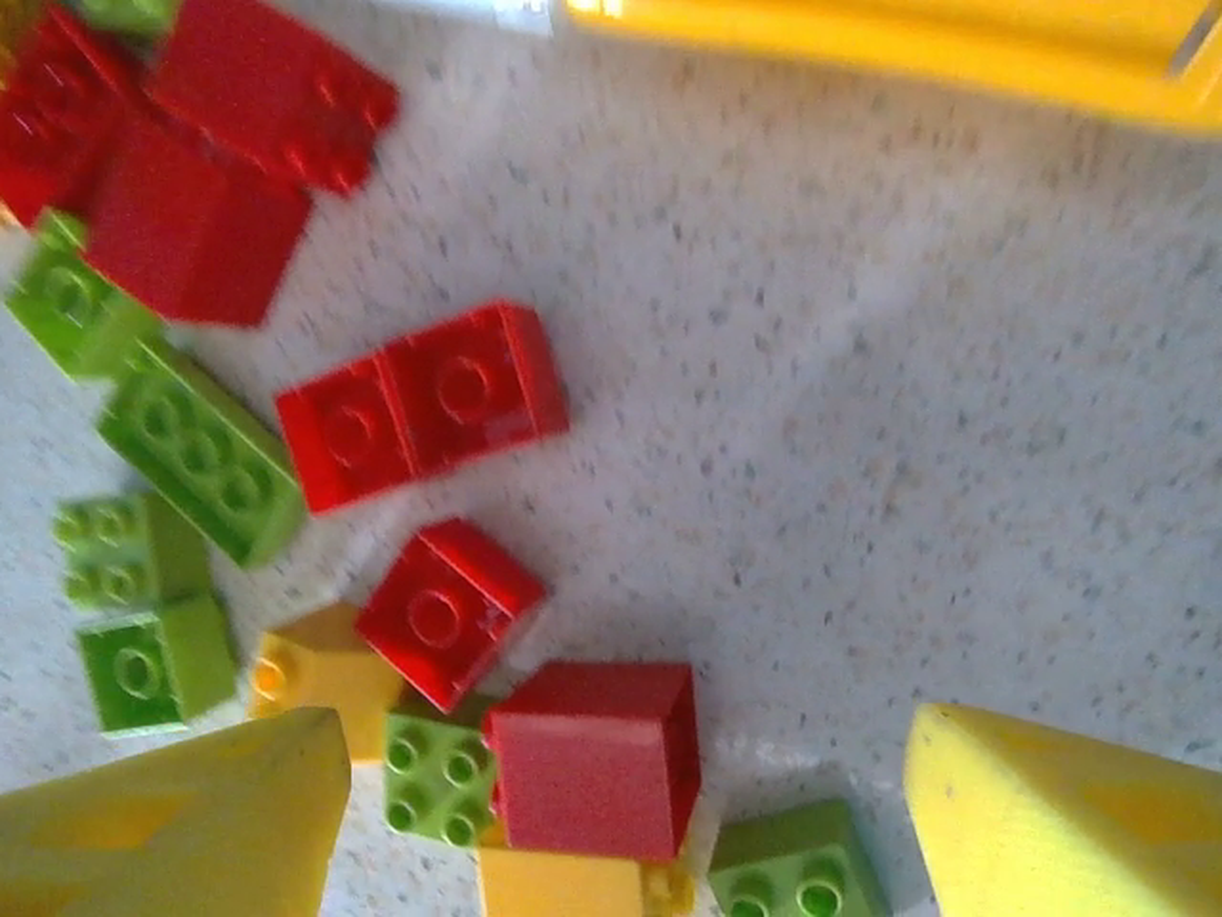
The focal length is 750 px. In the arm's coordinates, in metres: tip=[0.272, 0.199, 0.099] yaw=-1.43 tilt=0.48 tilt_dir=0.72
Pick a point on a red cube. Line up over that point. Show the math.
Red cube: at (592, 755)
Going straight down, the gripper lands at: (725, 591)
Error right in the image ≈ -0.023 m
Error up in the image ≈ -0.029 m
Image right, in the arm's axes = (cos(yaw), sin(yaw)) = (cos(-1.43), sin(-1.43)) = (0.140, -0.990)
Image up, in the arm's axes = (-sin(yaw), cos(yaw)) = (0.990, 0.140)
Move = error right · image right + error up · image up = -0.023 · (0.140, -0.990) + (-0.029) · (0.990, 0.140) = (-0.032, 0.019) m
New position = tip + move = (0.272, 0.199) + (-0.032, 0.019) = (0.240, 0.218) m
Distance to move = √((-0.032)² + 0.019²) = 0.037 m
Lined up already (within 0.02 m)? 0.037 ≥ 0.02, so no
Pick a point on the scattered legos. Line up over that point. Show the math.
Scattered legos: at (344, 478)
Going straight down, the gripper lands at: (725, 591)
Error right in the image ≈ -0.087 m
Error up in the image ≈ 0.026 m
Image right, in the arm's axes = (cos(yaw), sin(yaw)) = (cos(-1.43), sin(-1.43)) = (0.140, -0.990)
Image up, in the arm's axes = (-sin(yaw), cos(yaw)) = (0.990, 0.140)
Move = error right · image right + error up · image up = -0.087 · (0.140, -0.990) + 0.026 · (0.990, 0.140) = (0.014, 0.090) m
New position = tip + move = (0.272, 0.199) + (0.014, 0.090) = (0.286, 0.289) m
Distance to move = √(0.014² + 0.090²) = 0.091 m
Lined up already (within 0.02 m)? 0.091 ≥ 0.02, so no
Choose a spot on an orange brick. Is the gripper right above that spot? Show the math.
Orange brick: at (573, 883)
Going straight down, the gripper lands at: (725, 591)
Error right in the image ≈ -0.030 m
Error up in the image ≈ -0.060 m
Image right, in the arm's axes = (cos(yaw), sin(yaw)) = (cos(-1.43), sin(-1.43)) = (0.140, -0.990)
Image up, in the arm's axes = (-sin(yaw), cos(yaw)) = (0.990, 0.140)
Move = error right · image right + error up · image up = -0.030 · (0.140, -0.990) + (-0.060) · (0.990, 0.140) = (-0.064, 0.021) m
New position = tip + move = (0.272, 0.199) + (-0.064, 0.021) = (0.208, 0.220) m
Distance to move = √((-0.064)² + 0.021²) = 0.067 m
Lined up (within 0.02 m)? 0.067 ≥ 0.02, so no
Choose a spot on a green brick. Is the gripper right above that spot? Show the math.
Green brick: at (440, 774)
Going straight down, the gripper lands at: (725, 591)
Error right in the image ≈ -0.067 m
Error up in the image ≈ -0.045 m
Image right, in the arm's axes = (cos(yaw), sin(yaw)) = (cos(-1.43), sin(-1.43)) = (0.140, -0.990)
Image up, in the arm's axes = (-sin(yaw), cos(yaw)) = (0.990, 0.140)
Move = error right · image right + error up · image up = -0.067 · (0.140, -0.990) + (-0.045) · (0.990, 0.140) = (-0.054, 0.060) m
New position = tip + move = (0.272, 0.199) + (-0.054, 0.060) = (0.218, 0.259) m
Distance to move = √((-0.054)² + 0.060²) = 0.081 m
Lined up (within 0.02 m)? 0.081 ≥ 0.02, so no
